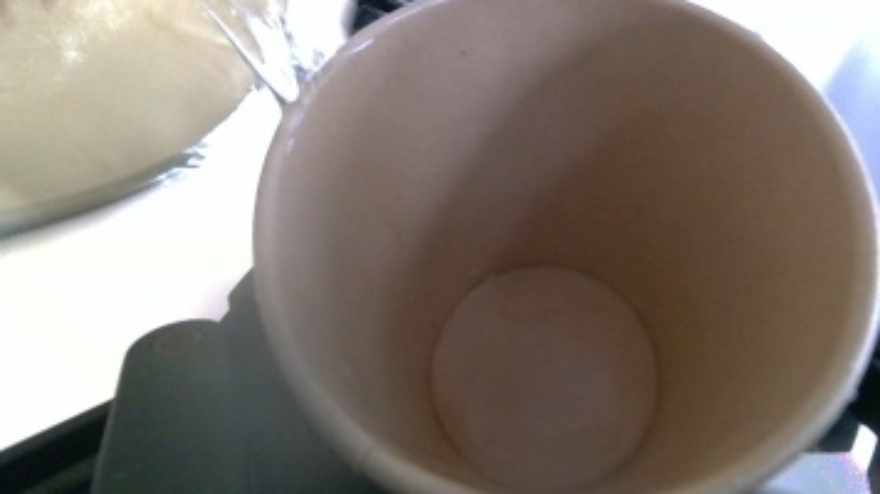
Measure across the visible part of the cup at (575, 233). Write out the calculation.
Real size ~ 7.9 cm
Edges: (255, 236), (878, 231)
Size in pixels = sqrt((878 - 255)**2 + (236 - 231)**2) = 623 px
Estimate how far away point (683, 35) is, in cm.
9.1
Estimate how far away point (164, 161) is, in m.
0.254
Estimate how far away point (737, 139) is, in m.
0.092
